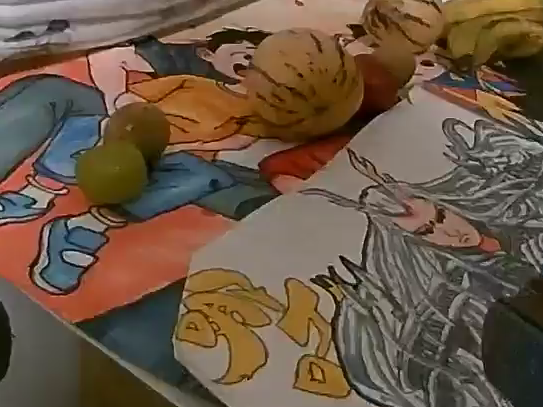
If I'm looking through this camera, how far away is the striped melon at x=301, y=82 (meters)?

0.326 meters.

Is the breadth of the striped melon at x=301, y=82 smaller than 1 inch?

No.

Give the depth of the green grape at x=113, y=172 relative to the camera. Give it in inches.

11.1 inches.

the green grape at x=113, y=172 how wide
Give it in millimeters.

27 millimeters.

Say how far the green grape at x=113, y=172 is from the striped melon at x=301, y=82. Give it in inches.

3.7 inches.

